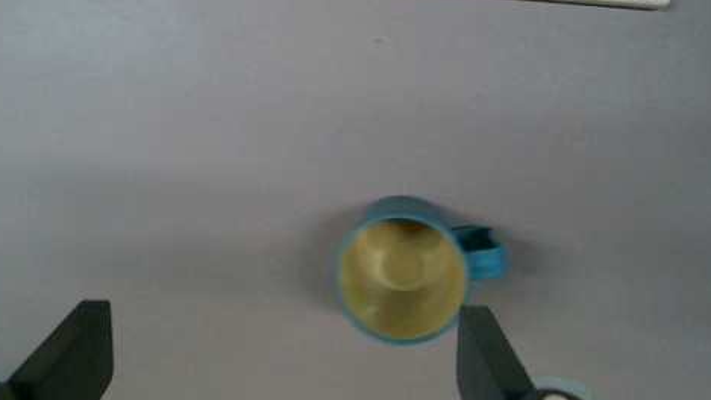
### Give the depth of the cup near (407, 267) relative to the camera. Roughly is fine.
0.45 m or so.

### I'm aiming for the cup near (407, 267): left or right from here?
Going by the photo, right.

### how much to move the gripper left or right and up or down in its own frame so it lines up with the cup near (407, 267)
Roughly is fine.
It's 0.07 m right and 0.08 m down.

